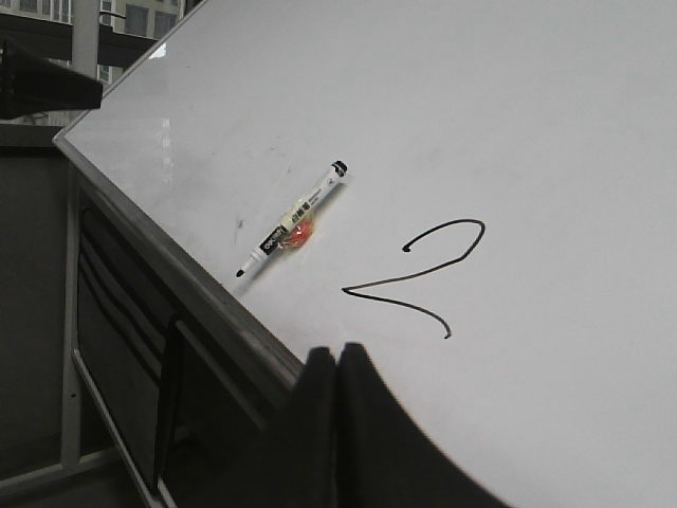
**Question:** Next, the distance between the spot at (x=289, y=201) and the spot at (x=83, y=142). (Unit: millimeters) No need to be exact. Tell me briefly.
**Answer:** They're about 487 mm apart.

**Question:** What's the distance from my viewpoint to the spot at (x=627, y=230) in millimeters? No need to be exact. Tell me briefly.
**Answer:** Maybe 332 mm.

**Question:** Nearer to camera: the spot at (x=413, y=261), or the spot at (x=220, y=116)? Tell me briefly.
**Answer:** The spot at (x=413, y=261).

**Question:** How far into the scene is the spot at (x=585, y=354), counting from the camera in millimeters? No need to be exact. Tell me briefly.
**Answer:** It's roughly 302 mm from the lens.

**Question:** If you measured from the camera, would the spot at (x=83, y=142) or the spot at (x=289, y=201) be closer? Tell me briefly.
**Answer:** That would be the spot at (x=289, y=201).

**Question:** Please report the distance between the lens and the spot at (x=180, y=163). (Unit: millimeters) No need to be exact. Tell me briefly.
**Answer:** 643 mm from the camera.

